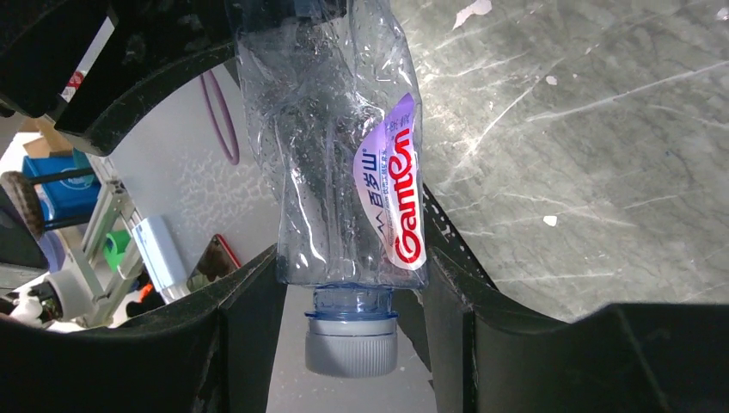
Let me check the distance from the grey cap @ [351, 345] to the point at [586, 67]. Give it in m. A rough figure will do. Number only.
0.26
Camera distance of the point at [350, 239], in m? A rough figure will do. Number only.
0.12
Which is further into the scene, the point at [507, 176] or the grey cap @ [351, 345]?
point at [507, 176]
What's the length of the vector from the point at [608, 126] to the point at [655, 236], in m? A rough figure will do. Number only.
0.08
What's the camera's distance to the point at [655, 236], in m? A rough figure will do. Number only.
0.26
From where this photo was taken, how far away is the point at [405, 128], in m? A rough figure will do. Number only.
0.13
If you measured straight from the point at [405, 128] to the point at [507, 176] with a ruler, what would you get, in m? A rough figure will do. Number only.
0.20
